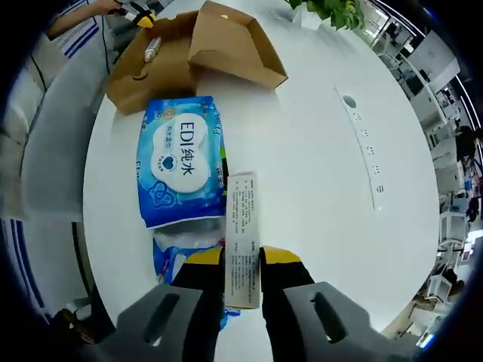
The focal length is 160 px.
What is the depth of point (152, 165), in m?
0.171
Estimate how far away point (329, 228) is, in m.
0.214
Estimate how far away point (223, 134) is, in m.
0.236
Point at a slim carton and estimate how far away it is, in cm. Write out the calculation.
Pixel: (242, 234)
Edges: (225, 240), (259, 240)
Size in the image = 259 - 225 = 34 px
True size: about 2.6 cm
Distance = focal length * true size / size in the image = 160 * 2.6 / 34 = 12.2 cm
